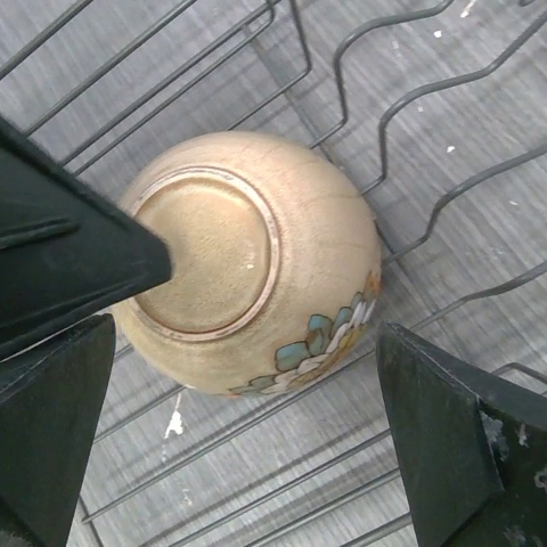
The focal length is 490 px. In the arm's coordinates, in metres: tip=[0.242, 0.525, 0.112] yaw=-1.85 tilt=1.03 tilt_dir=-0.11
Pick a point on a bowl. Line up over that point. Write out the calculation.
Bowl: at (250, 325)
Spot straight below the gripper: (247, 331)
Error right in the image ≈ 0.001 m
Error up in the image ≈ 0.001 m
Image right, in the arm's axes = (cos(yaw), sin(yaw)) = (cos(-1.85), sin(-1.85)) = (-0.276, -0.961)
Image up, in the arm's axes = (-sin(yaw), cos(yaw)) = (0.961, -0.276)
Move = error right × image right + error up × image up = 0.001 × (-0.276, -0.961) + 0.001 × (0.961, -0.276) = (0.001, -0.001) m
Target = tip + move = (0.242, 0.525) + (0.001, -0.001) = (0.243, 0.524) m
Distance to move = √(0.001² + (-0.001)²) = 0.001 m
Lined up already (within 0.02 m)? 0.001 < 0.02, so yes
